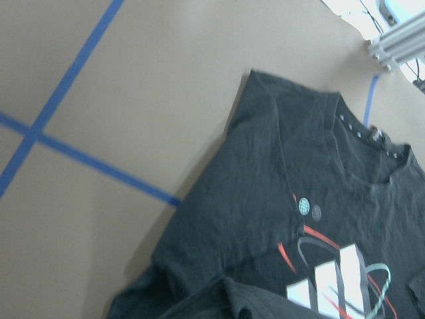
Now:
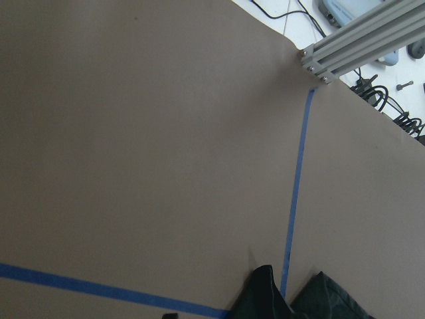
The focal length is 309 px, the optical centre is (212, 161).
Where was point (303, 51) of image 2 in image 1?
[370, 41]
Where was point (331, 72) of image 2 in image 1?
[395, 60]
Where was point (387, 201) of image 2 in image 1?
out of view
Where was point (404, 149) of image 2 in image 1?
out of view
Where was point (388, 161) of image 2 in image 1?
out of view
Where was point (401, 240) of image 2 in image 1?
out of view
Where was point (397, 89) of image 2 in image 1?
out of view
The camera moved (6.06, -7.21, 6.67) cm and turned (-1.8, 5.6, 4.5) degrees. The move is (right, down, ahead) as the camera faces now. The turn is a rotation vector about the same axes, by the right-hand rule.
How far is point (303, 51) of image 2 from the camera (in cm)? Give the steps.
Same point in image 1: (370, 41)
Lens distortion: small
With the camera's turn undone = (370, 41) rotated by (1.8, -5.6, -4.5) degrees = (326, 24)
Shift in y = 24 − 51 = -27 px
Pixels from centre = 24 − 161 = -137 px
Depth = (focal length × move down − pixels from centre × move ahead) / shift = (309 × (-7.21) − (-137) × 6.67) / (-27) = (-2227.89 − (-913.79)) / (-27) = -1314.1 / (-27) = 48.7 cm
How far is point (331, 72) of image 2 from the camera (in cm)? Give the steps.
Same point in image 1: (395, 60)
Lens distortion: small
With the camera's turn undone = (395, 60) rotated by (1.8, -5.6, -4.5) degrees = (350, 42)
Shift in y = 42 − 72 = -30 px
Pixels from centre = 42 − 161 = -119 px
Depth = (focal length × move down − pixels from centre × move ahead) / shift = (309 × (-7.21) − (-119) × 6.67) / (-30) = (-2227.89 − (-793.73)) / (-30) = -1434.16 / (-30) = 47.8 cm
